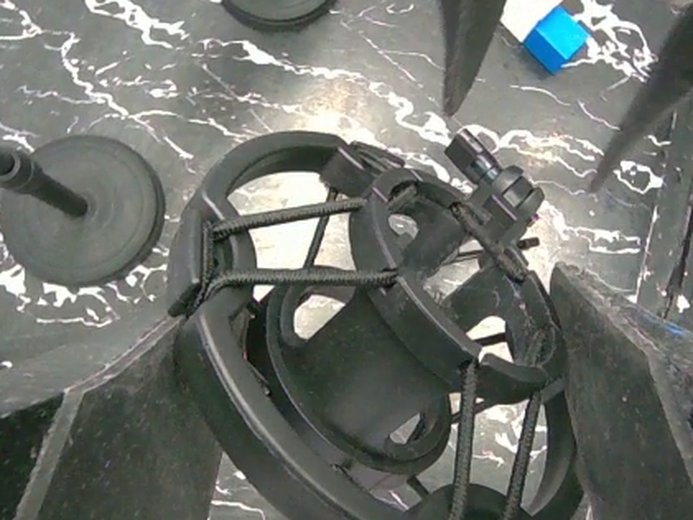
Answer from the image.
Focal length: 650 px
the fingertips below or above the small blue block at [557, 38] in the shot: below
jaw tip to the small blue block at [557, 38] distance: 43cm
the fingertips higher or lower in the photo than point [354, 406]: higher
